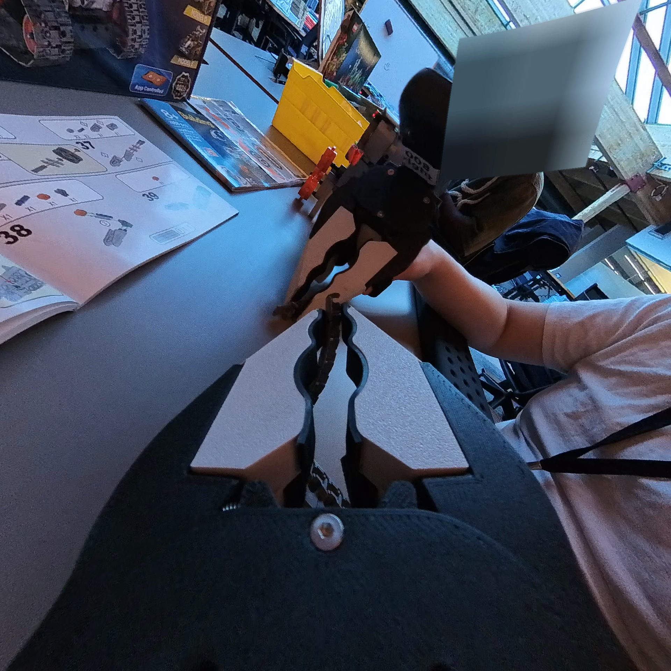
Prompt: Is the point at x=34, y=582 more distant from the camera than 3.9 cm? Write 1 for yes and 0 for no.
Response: 1

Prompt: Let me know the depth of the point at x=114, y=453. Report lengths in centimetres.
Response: 12

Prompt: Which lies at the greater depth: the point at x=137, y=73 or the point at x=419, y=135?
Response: point at x=137, y=73

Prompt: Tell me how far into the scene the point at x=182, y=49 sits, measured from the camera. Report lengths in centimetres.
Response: 29

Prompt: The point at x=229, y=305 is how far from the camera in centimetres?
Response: 21

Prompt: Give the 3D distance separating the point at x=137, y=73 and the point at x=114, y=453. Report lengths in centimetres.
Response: 35

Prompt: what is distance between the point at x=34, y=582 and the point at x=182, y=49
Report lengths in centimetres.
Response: 43

